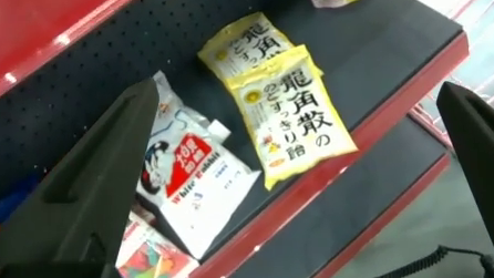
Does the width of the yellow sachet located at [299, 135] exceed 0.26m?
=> nope
